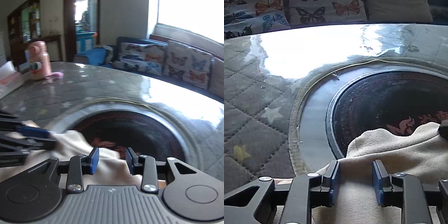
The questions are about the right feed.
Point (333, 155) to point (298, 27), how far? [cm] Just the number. 150.2
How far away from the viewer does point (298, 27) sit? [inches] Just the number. 59.8
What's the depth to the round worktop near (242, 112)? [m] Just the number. 0.246
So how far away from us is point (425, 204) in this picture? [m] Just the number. 0.074
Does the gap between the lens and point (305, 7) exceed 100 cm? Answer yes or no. yes
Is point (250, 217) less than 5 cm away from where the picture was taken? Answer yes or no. no
